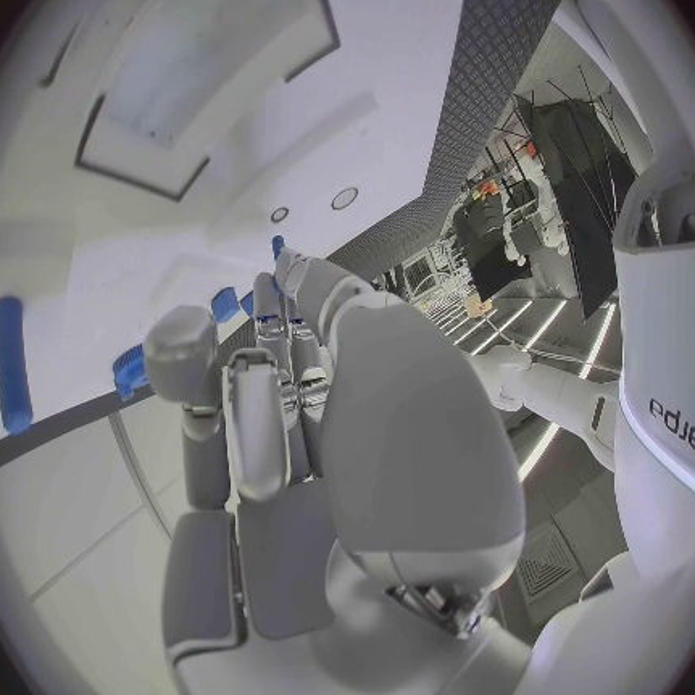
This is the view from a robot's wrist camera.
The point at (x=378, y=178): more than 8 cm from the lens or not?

Yes

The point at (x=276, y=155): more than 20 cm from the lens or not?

No

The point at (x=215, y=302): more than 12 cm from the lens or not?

Yes

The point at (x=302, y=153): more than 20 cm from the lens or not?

No

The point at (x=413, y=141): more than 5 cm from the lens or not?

Yes

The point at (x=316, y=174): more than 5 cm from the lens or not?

Yes

